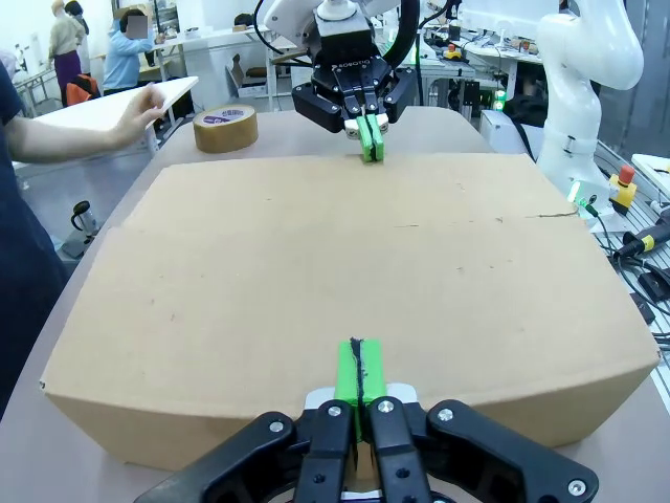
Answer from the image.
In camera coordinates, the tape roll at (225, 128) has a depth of 0.583 m.
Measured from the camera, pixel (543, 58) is 0.562 m away.
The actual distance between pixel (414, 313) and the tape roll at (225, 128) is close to 0.512 m.
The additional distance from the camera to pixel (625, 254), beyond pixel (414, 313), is 0.353 m.
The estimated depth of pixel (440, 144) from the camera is 0.601 m.
